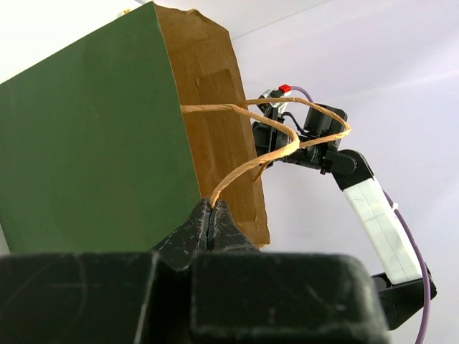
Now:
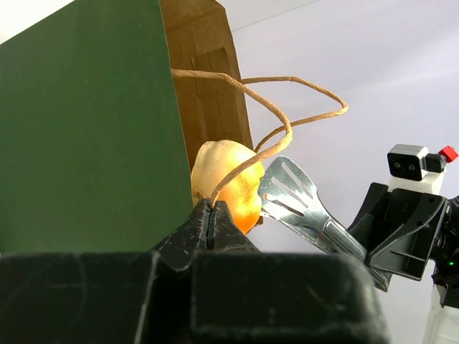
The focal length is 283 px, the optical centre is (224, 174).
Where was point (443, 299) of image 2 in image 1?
out of view
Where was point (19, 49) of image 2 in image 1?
[29, 82]
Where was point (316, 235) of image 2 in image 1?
hidden
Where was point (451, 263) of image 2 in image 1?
out of view
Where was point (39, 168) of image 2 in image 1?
[51, 193]
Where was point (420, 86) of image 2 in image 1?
[442, 86]
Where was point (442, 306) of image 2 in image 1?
out of view
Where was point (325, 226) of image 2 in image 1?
moved
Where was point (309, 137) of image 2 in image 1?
hidden
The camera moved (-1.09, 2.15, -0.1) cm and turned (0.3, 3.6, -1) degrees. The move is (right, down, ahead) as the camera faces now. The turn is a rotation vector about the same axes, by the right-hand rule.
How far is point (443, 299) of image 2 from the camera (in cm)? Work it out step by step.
In image 1: out of view, so can't triangulate
Depth ≈ 39.3 cm
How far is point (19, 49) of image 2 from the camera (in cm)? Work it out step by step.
In image 1: (29, 82)
Lens distortion: small
Without the rotation = (29, 82) rotated by (-0.3, -3.6, 1) degrees = (4, 76)
Disparity in y = 76 - 49 = 27 px
Pixels from centre = 76 - 174 = -98 px
Depth = (focal length × move down - pixels from centre × move ahead) / disparity = (283 × 2.15 - (-98) × (-0.1)) / 27 = (608.45 - 9.8) / 27 = 598.65 / 27 = 22.2 cm
